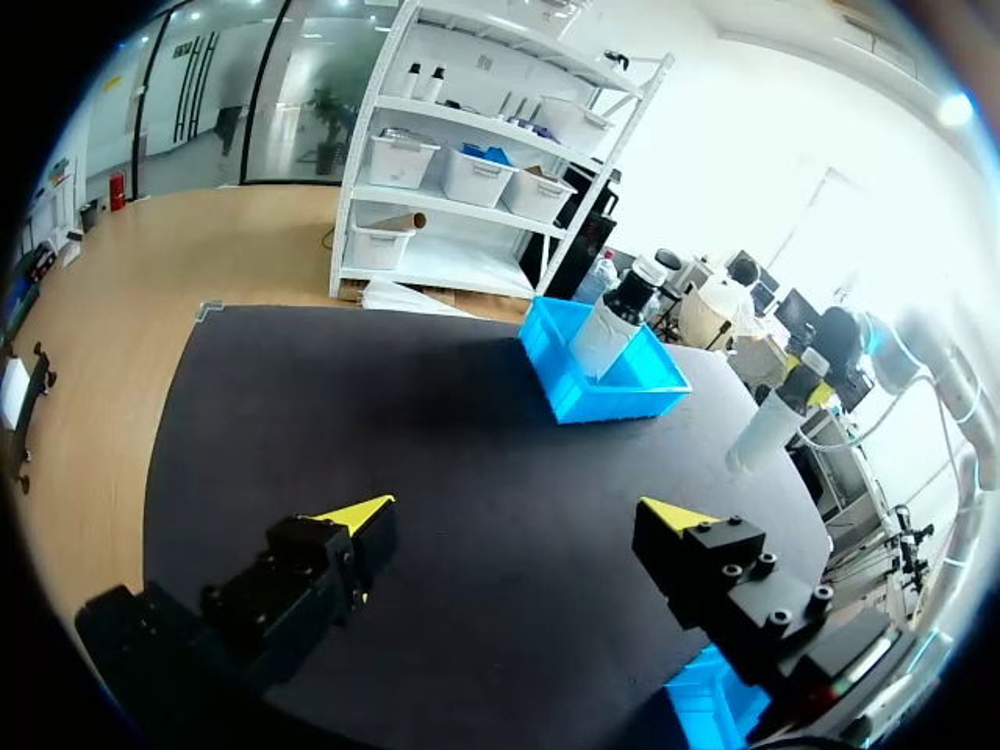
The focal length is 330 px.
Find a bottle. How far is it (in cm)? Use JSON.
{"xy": [613, 324], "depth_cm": 37.6}
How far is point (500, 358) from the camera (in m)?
0.435
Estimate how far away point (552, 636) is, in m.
0.220
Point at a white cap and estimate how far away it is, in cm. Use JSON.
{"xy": [644, 266], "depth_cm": 34.3}
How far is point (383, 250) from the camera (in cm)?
134.3
